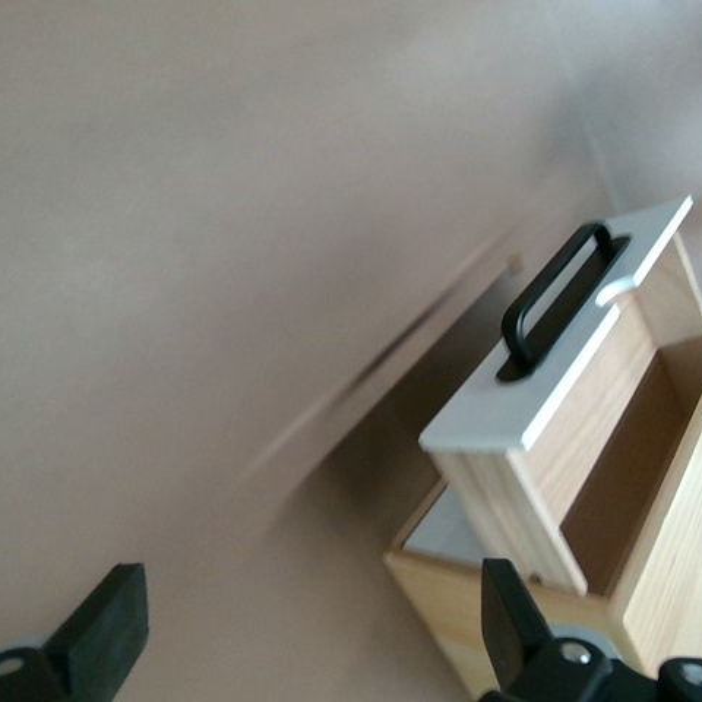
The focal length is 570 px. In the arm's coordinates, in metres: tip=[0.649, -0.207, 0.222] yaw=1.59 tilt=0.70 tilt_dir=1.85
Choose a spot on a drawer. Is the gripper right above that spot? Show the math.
Drawer: pixel (582, 424)
Spot straight below the gripper: (97, 488)
Gap right in the picture ~ 0.330 m
Gap up in the picture ~ 0.027 m
Picture right, in the arm's axes = (cos(yaw), sin(yaw)) = (cos(1.59), sin(1.59)) = (-0.019, 1.000)
Picture up, in the arm's axes = (-sin(yaw), cos(yaw)) = (-1.000, -0.019)
Move = gap right * picture right + gap up * picture up = 0.330 * (-0.019, 1.000) + 0.027 * (-1.000, -0.019) = (-0.033, 0.329) m
New position = tip + move = (0.649, -0.207) + (-0.033, 0.329) = (0.616, 0.122) m
Distance to move = sqrt((-0.033)**2 + 0.329**2) = 0.331 m
Lined up (within 0.02 m)? 0.331 >= 0.02, so no
